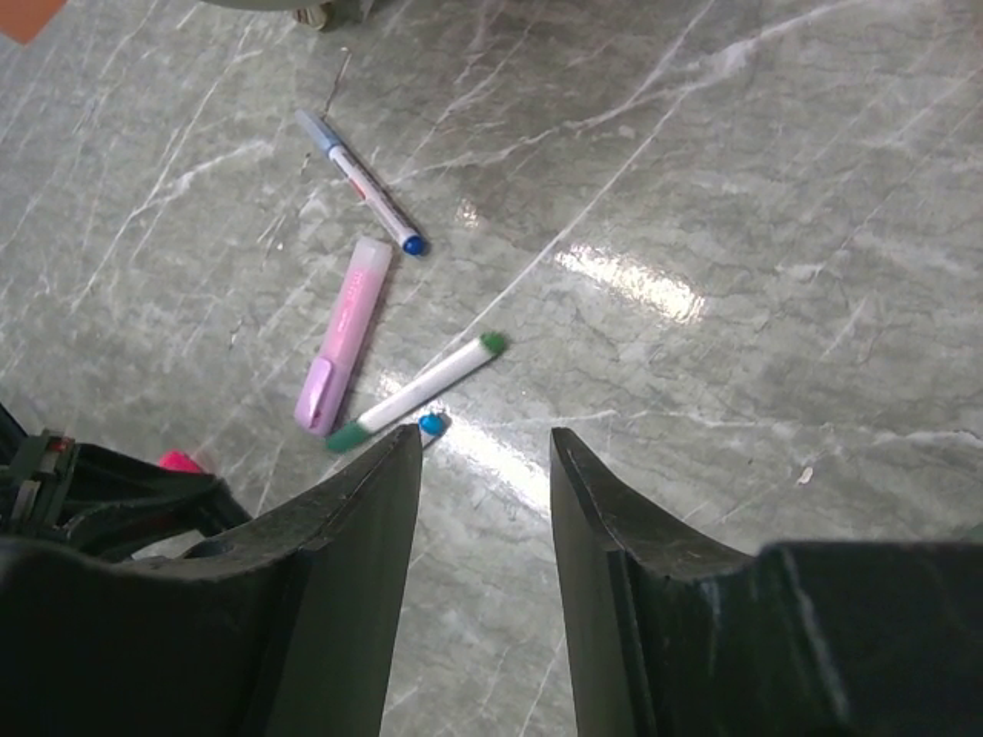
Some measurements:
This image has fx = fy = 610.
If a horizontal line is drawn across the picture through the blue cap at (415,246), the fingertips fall below it.
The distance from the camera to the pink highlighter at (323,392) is 34.0 centimetres.
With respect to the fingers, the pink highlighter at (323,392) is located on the left.
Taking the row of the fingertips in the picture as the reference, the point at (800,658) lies below it.
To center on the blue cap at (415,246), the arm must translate left.
